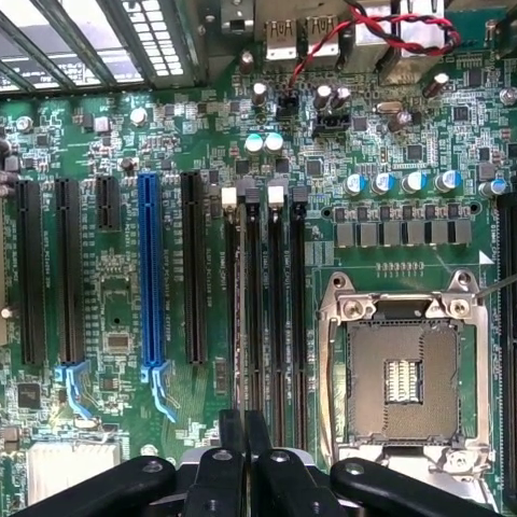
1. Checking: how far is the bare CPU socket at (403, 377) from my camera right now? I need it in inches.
Looks like 8 in.
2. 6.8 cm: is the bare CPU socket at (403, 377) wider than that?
No
